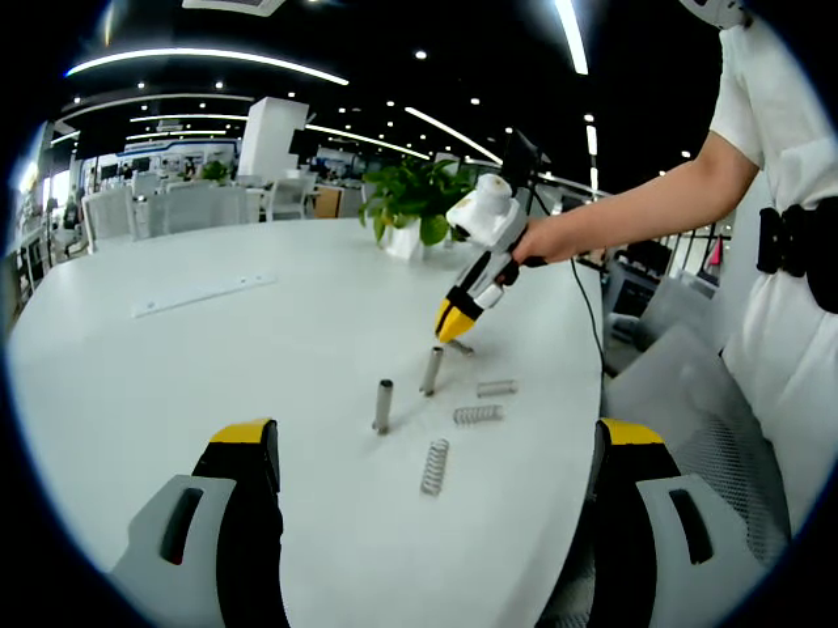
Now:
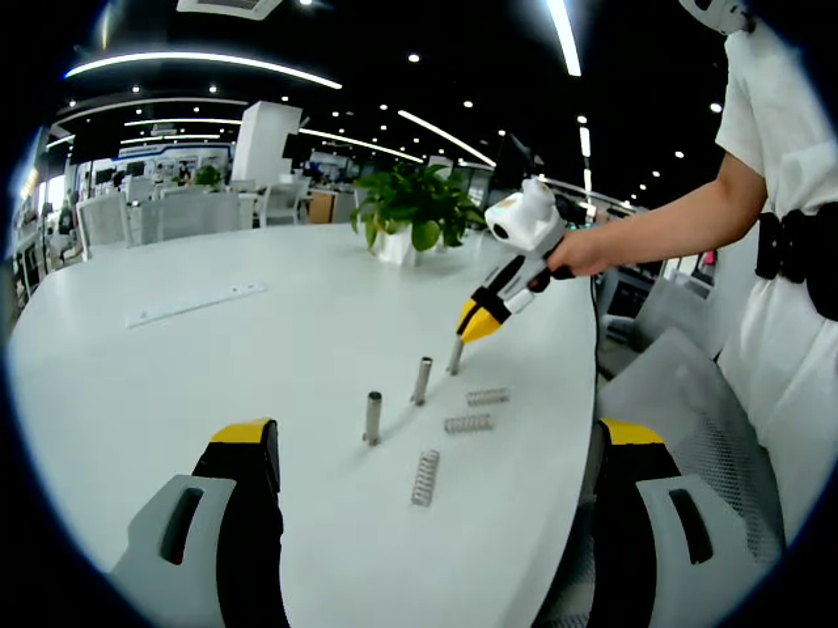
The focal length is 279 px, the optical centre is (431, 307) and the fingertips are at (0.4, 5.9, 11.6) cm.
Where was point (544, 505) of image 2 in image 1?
[551, 497]
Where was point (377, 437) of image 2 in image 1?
[387, 426]
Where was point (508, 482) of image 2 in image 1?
[517, 472]
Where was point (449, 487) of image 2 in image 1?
[458, 477]
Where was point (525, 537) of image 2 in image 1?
[533, 528]
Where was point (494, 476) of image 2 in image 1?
[503, 467]
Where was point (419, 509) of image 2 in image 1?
[428, 499]
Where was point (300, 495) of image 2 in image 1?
[309, 485]
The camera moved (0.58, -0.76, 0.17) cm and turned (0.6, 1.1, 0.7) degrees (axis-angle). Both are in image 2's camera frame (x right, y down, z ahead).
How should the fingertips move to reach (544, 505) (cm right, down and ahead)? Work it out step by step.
Same point in image 1: (551, 497)
Lens distortion: too large to triangulate
Depth ≈ 18.7 cm
Right of the camera ≈ 10.1 cm
Down from the camera ≈ 17.7 cm
From the fingertips = (right, down, depth) − fingertips = (10.1, 17.7, 18.7) − (0.4, 5.9, 11.6) = (9.7, 11.8, 7.1) cm
Between the fingers? no
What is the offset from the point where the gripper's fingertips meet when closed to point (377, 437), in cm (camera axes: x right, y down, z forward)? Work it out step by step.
Same point in image 1: (387, 426)
Lens distortion: small
Corrected for the turn = (387, 426) rotated by (-0.6, -1.1, -0.7) degrees = (383, 430)
Parallax in y = 430 − 437 = -7 px, too small to triangulate
Depth ≈ 23.0 cm
Right of the camera ≈ -4.9 cm
Down from the camera ≈ 11.8 cm
From the fingertips = (right, down, depth) − fingertips = (-4.9, 11.8, 23.0) − (0.4, 5.9, 11.6) = (-5.3, 5.9, 11.4) cm
Between the fingers? no
